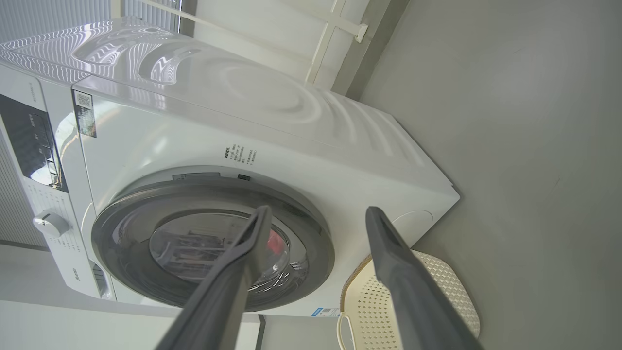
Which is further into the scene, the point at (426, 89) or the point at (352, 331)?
point at (426, 89)
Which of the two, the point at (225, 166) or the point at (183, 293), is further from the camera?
point at (183, 293)
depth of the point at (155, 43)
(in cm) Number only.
49.8
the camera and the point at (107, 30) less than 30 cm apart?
no
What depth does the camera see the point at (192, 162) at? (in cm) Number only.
39.6
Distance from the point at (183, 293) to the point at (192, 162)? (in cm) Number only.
40.0
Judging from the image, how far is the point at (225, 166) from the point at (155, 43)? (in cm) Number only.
34.8
